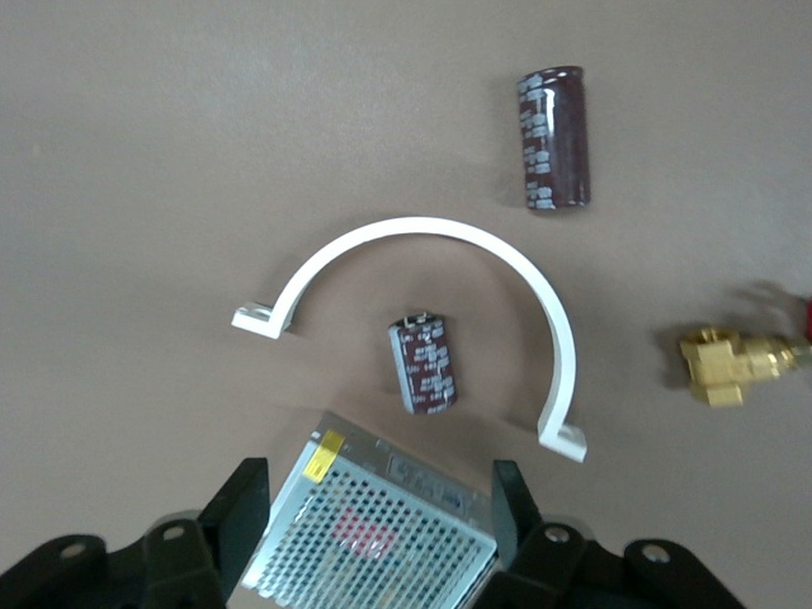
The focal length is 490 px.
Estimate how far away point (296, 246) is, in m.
0.269
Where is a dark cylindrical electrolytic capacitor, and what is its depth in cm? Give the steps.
Pixel: (551, 94)
Opposite edges: (549, 68), (560, 206)
Span in pixels = √((560 − 549)² + (206 − 68)²) = 138 px
Physical span ≈ 6.1 cm
Depth = focal length × physical span / span in pixels = 490 × 6.1 / 138 = 21.7 cm
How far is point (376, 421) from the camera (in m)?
0.288
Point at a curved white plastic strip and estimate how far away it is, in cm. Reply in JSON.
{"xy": [258, 317], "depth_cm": 25.4}
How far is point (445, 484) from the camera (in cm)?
28.2
